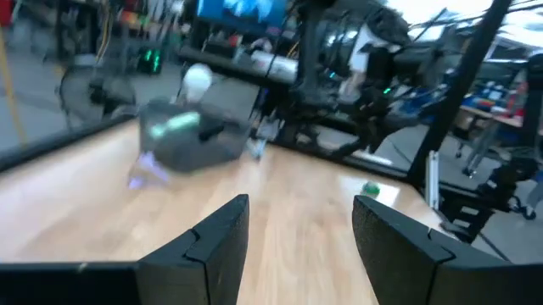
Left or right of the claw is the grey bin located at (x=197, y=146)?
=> left
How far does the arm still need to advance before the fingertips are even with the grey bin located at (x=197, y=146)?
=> 34.7 cm
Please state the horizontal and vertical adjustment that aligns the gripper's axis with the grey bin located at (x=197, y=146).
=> left by 14.1 cm / down by 9.1 cm
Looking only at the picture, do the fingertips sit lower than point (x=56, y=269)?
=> no
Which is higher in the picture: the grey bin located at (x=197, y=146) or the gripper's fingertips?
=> the grey bin located at (x=197, y=146)
